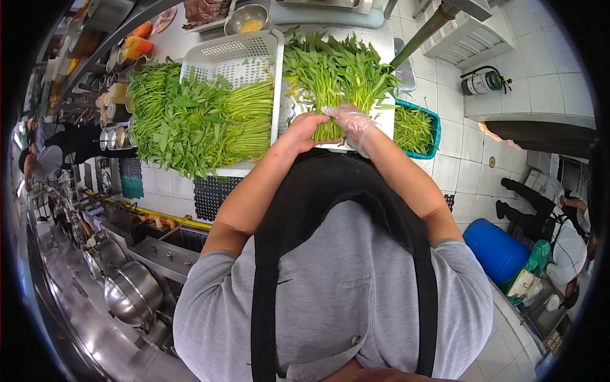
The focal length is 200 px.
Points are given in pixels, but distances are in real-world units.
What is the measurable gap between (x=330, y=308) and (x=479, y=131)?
2.047 m

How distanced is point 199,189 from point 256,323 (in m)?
1.725

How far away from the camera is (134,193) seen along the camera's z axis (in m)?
1.808

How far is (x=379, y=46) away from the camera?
48.3cm

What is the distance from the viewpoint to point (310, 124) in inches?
17.23

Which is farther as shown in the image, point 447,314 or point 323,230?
point 323,230

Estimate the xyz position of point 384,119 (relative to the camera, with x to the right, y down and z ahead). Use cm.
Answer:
(25.1, -21.7, 55.4)

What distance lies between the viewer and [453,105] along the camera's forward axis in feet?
4.057

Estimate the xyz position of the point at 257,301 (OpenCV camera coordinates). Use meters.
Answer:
(-0.051, 0.119, 0.178)

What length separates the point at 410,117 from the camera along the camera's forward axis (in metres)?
0.920

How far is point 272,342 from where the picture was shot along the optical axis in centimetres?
14.2

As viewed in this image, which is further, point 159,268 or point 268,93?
point 159,268

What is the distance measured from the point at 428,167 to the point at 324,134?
131.4cm

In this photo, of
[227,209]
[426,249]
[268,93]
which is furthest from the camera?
[268,93]

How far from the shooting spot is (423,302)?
15.6 cm

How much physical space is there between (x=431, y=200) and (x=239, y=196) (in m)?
0.402

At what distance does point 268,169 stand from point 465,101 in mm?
1857

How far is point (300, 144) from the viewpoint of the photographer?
1.494ft

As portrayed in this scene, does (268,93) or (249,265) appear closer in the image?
(249,265)

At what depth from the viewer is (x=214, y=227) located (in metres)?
0.366

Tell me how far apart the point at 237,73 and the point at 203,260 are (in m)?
0.603

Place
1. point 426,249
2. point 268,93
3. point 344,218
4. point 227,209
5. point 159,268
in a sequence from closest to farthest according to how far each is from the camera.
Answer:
point 426,249, point 344,218, point 227,209, point 268,93, point 159,268

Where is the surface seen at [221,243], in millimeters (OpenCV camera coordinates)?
(-145, 96, 307)
